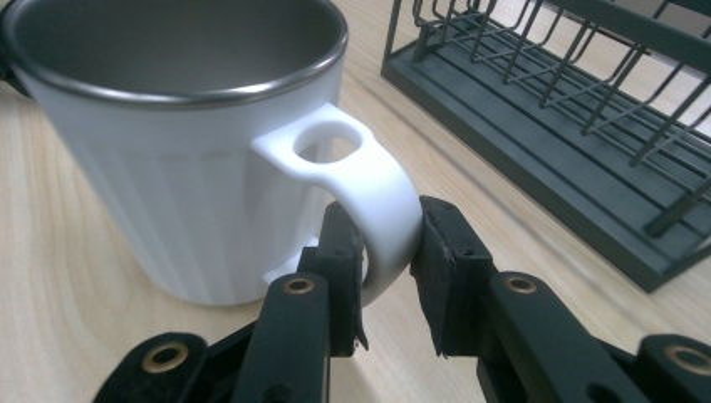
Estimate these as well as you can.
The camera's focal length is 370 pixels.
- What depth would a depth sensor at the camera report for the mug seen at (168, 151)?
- I'd say 8.8 cm.
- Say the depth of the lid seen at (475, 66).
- I'd need a view that shows the lid, and this one doesn't.
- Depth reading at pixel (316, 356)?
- Pixel (316, 356) sits about 5.1 cm away.
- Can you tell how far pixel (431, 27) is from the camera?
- 26.8 cm or so.
